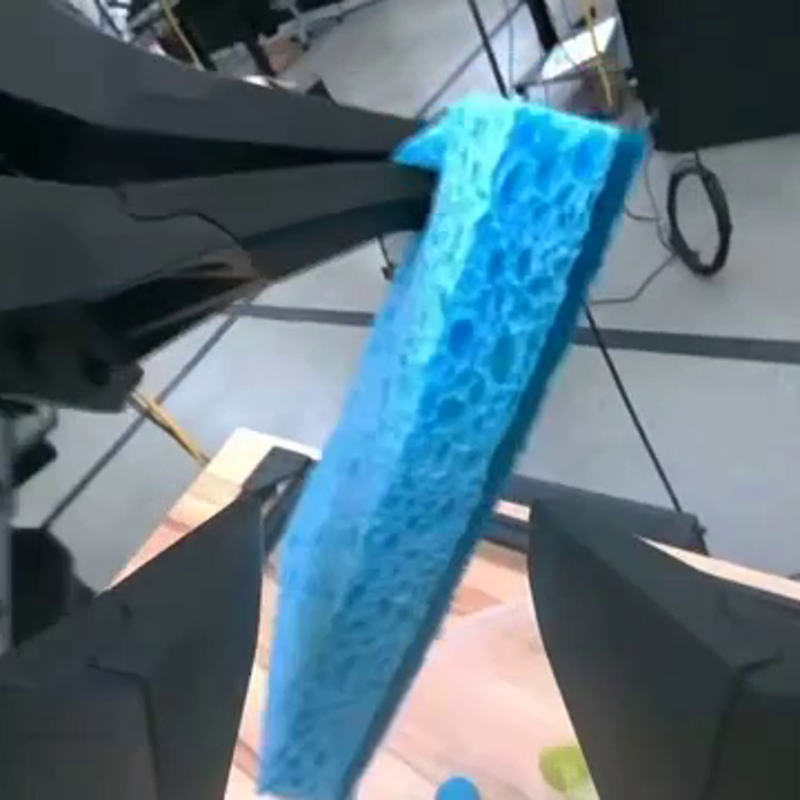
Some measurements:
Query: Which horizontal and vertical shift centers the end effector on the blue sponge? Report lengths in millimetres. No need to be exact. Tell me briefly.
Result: 6 millimeters right and 35 millimeters up.
